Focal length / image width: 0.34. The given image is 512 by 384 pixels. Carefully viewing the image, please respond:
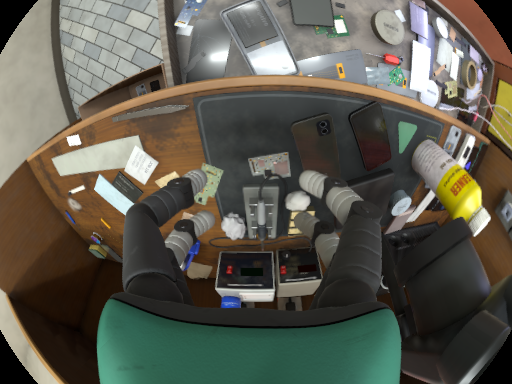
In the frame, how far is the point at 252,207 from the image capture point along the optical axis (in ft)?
0.92

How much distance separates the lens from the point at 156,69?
469mm

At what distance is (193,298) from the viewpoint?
21.21 inches

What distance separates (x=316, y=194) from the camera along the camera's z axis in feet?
0.37

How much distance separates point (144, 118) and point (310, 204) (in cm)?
32.6

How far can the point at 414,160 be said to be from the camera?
230 millimetres

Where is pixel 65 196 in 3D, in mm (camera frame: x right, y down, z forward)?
(-629, 15, 330)

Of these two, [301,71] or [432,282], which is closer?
[432,282]

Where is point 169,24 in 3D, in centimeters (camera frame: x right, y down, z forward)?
(-13.2, -25.5, 15.5)

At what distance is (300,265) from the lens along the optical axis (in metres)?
0.39

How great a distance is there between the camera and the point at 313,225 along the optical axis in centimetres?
12.6

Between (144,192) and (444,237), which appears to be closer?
(444,237)

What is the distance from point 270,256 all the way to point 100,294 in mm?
823

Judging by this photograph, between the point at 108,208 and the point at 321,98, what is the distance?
53.5 cm

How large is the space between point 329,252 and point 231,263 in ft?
1.18

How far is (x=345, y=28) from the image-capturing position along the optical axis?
168 mm

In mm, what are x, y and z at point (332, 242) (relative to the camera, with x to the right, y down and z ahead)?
(51, 34, 106)

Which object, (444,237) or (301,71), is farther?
(301,71)

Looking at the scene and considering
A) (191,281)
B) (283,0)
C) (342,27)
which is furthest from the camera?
(191,281)

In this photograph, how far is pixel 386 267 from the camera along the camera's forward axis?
20.8cm

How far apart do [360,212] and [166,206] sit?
0.10m

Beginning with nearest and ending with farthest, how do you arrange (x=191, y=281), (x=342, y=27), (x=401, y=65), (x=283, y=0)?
(x=283, y=0), (x=342, y=27), (x=401, y=65), (x=191, y=281)

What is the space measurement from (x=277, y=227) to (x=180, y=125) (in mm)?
276
